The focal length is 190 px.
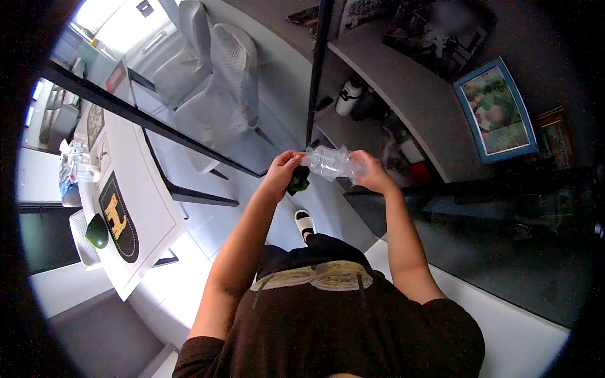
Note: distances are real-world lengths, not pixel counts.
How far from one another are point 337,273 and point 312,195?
1101 millimetres

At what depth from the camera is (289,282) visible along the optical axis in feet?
0.76

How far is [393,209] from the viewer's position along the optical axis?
40.8 centimetres

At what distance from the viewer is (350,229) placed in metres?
1.38

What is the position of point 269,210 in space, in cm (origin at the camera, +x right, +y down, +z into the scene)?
(-8.3, 3.8, 36.9)

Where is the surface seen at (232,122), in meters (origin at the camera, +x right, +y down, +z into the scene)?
(-0.423, -0.362, 0.917)

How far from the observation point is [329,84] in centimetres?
57.5

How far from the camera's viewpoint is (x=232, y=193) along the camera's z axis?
1.38m

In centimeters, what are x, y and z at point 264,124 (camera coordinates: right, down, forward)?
(-33.7, -47.4, 129.2)

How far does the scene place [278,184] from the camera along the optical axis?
37.7 cm

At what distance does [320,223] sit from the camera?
134.4 centimetres

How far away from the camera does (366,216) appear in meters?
1.35

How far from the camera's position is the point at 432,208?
2.241 ft
